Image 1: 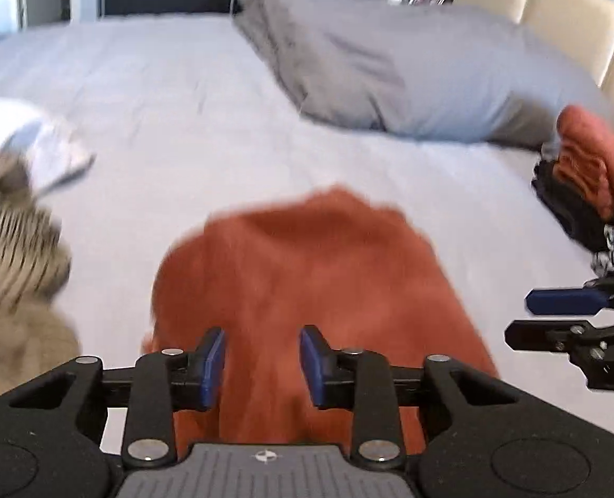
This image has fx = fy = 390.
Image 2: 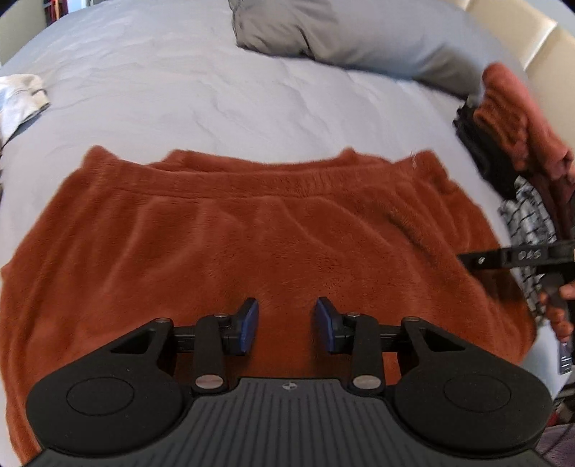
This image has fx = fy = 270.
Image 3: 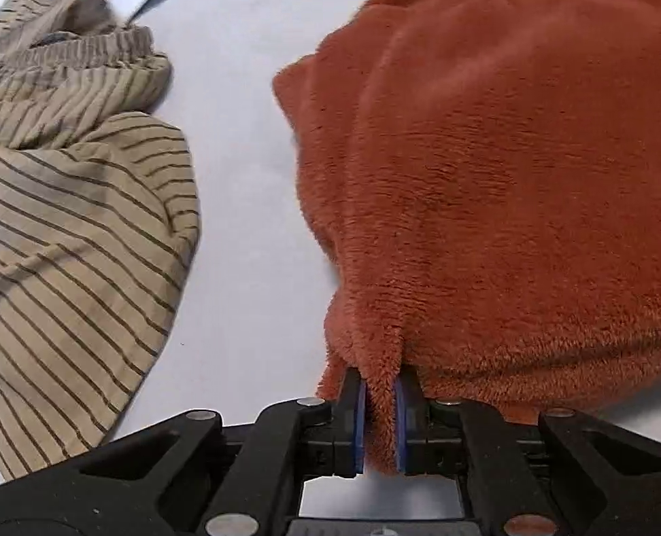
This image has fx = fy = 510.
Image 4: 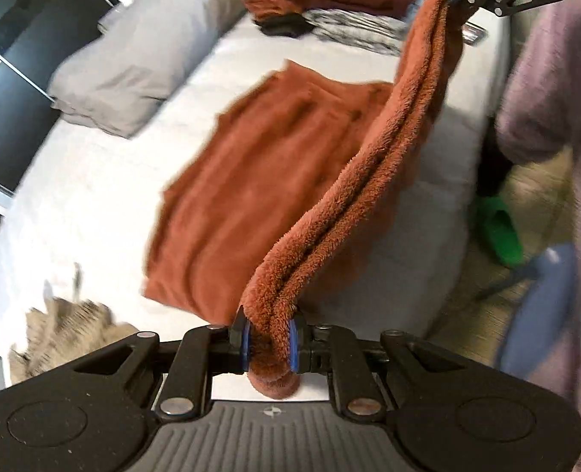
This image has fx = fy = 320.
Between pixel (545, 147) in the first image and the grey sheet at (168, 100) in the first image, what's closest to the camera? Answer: the grey sheet at (168, 100) in the first image
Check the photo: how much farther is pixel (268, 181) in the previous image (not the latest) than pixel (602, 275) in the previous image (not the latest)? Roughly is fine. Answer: 124mm
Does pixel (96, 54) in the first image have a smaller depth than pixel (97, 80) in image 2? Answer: no
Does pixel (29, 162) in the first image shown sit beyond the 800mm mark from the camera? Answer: no
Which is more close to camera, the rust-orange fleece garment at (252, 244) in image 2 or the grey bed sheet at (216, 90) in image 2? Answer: the rust-orange fleece garment
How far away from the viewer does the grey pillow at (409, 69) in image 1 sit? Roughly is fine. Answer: 678mm
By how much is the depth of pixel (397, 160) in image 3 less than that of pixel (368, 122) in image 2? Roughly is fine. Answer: 205mm
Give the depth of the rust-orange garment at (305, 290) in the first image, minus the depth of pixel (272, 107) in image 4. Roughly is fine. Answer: -238mm
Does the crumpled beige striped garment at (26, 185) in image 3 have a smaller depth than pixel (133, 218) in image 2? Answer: no
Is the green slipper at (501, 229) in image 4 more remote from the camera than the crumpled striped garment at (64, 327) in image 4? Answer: yes
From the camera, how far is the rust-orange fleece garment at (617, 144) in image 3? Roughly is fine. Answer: 145mm
